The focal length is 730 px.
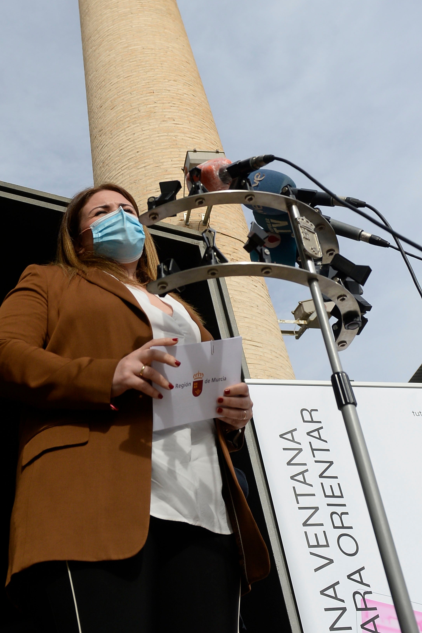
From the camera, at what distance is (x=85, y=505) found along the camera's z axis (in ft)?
3.96

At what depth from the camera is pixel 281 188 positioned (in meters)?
1.99

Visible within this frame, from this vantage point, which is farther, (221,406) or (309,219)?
(309,219)

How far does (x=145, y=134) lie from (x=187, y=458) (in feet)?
13.9

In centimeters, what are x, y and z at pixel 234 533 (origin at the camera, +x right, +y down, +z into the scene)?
(4, 38, 136)

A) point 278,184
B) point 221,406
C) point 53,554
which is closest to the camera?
point 53,554

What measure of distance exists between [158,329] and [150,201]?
1.55ft

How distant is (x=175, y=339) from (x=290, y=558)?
1271 mm

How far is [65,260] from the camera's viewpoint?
1.70 metres

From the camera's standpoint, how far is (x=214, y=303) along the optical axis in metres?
2.45

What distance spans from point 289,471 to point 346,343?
832mm

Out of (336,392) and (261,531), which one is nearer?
(336,392)

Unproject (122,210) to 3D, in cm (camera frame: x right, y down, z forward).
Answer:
(-21, -25, 170)

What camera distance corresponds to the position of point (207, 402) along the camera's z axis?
4.48 ft

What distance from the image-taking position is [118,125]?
5.51 metres

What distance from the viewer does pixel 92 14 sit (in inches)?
263

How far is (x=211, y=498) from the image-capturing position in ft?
4.43

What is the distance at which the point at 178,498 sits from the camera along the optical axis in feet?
4.26

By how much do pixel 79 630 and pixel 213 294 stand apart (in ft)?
4.77

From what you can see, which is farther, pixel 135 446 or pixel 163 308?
pixel 163 308

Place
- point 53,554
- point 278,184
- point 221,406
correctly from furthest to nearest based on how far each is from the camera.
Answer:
1. point 278,184
2. point 221,406
3. point 53,554

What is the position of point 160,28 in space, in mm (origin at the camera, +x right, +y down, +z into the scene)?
(-446, -2572, 6308)

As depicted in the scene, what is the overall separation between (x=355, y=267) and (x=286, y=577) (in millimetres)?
878
